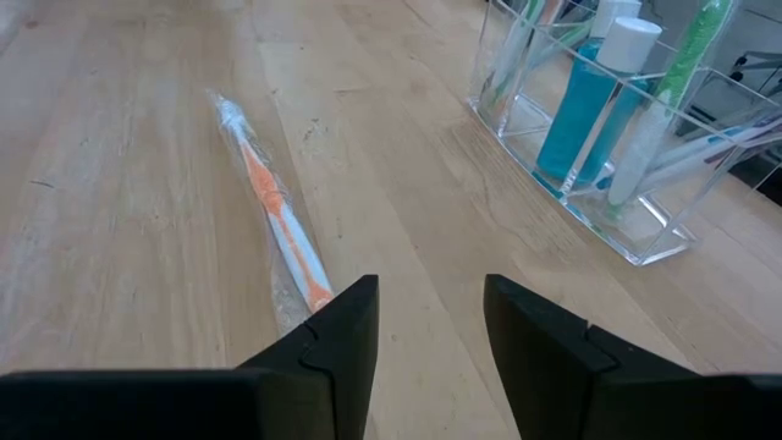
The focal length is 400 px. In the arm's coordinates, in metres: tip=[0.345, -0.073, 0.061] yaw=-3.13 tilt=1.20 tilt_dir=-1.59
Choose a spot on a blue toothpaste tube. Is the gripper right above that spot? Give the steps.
Blue toothpaste tube: at (574, 110)
Spot straight below the gripper: (408, 394)
Gap right in the image: about 0.093 m
Gap up in the image: about 0.141 m
Image right, in the arm's axes = (cos(yaw), sin(yaw)) = (cos(-3.13), sin(-3.13)) = (-1.000, -0.012)
Image up, in the arm's axes = (-sin(yaw), cos(yaw)) = (0.012, -1.000)
Move = gap right * image right + gap up * image up = 0.093 * (-1.000, -0.012) + 0.141 * (0.012, -1.000) = (-0.091, -0.142) m
Target = tip + move = (0.345, -0.073) + (-0.091, -0.142) = (0.254, -0.215) m
Distance to move = sqrt((-0.091)^2 + (-0.142)^2) = 0.169 m
Lined up (within 0.02 m)? 0.169 >= 0.02, so no
